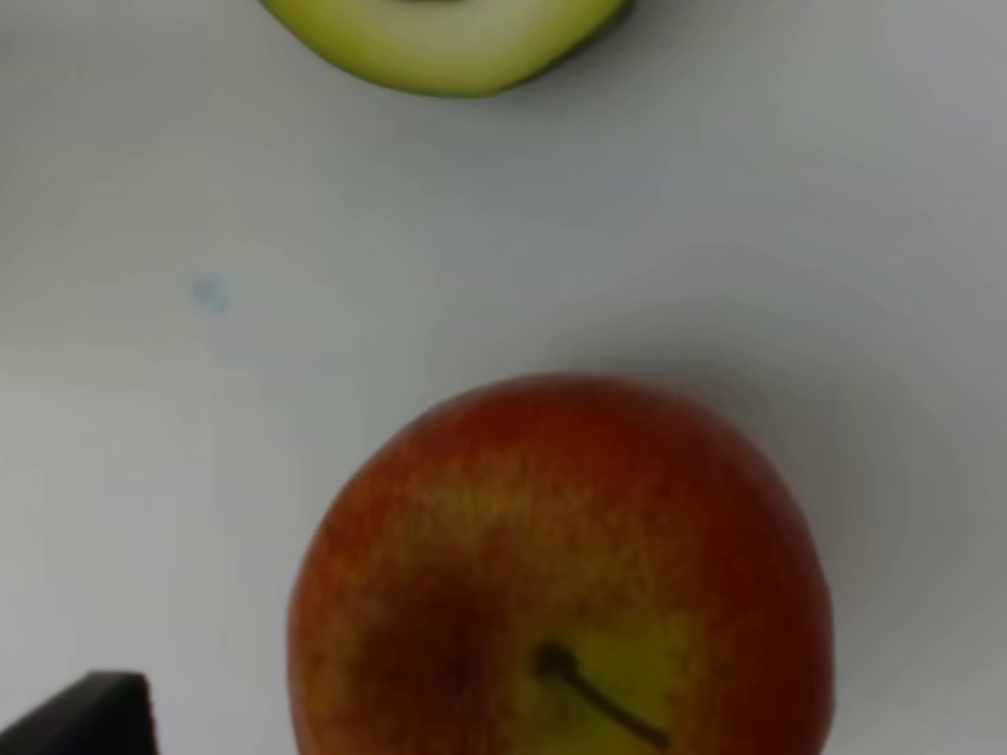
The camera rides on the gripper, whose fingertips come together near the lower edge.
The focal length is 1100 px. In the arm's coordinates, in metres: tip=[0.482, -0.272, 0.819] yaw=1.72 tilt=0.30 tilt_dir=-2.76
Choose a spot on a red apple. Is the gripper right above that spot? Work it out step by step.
Red apple: at (558, 631)
Where the gripper would land: (606, 671)
Offset right in the picture ≈ -0.006 m
Offset up in the picture ≈ 0.004 m
Picture right, in the arm's axes = (cos(yaw), sin(yaw)) = (cos(1.72), sin(1.72)) = (-0.149, 0.989)
Picture up, in the arm's axes = (-sin(yaw), cos(yaw)) = (-0.989, -0.149)
Move = offset right × picture right + offset up × picture up = -0.006 × (-0.149, 0.989) + 0.004 × (-0.989, -0.149) = (-0.003, -0.007) m
Target = tip + move = (0.482, -0.272) + (-0.003, -0.007) = (0.479, -0.279) m
Distance to move = √((-0.003)² + (-0.007)²) = 0.008 m
Lined up (within 0.02 m)? 0.008 < 0.02, so yes
